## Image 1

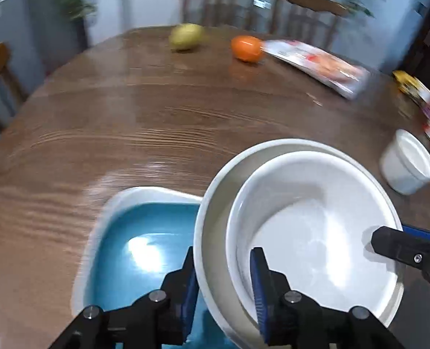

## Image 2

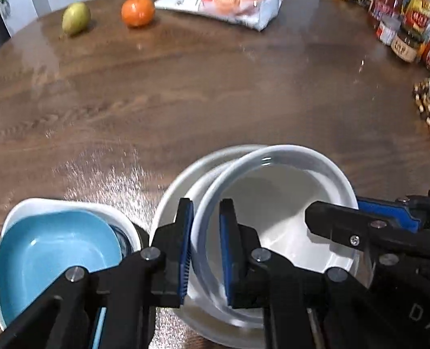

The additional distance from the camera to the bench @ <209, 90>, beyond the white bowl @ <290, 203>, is 6 inches.
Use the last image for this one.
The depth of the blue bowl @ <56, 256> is 7 inches.
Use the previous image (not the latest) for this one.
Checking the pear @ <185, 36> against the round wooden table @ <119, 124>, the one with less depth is the round wooden table.
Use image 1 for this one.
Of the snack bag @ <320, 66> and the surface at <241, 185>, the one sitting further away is the snack bag @ <320, 66>.
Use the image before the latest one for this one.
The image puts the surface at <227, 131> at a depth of 11 inches.
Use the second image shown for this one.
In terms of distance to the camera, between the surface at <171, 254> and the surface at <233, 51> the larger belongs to the surface at <233, 51>.
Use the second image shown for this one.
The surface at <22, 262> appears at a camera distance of 7 inches.
